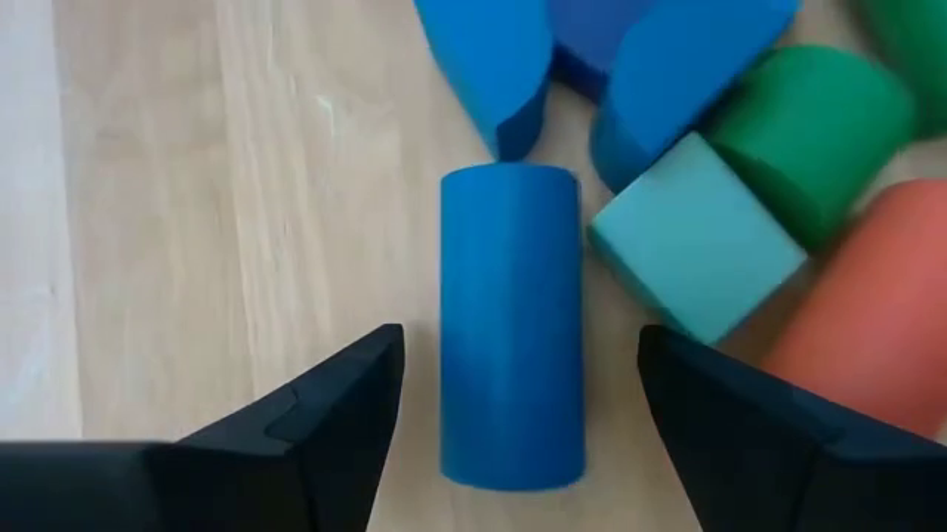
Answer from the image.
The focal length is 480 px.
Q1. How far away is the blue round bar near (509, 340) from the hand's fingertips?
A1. It's 21 millimeters.

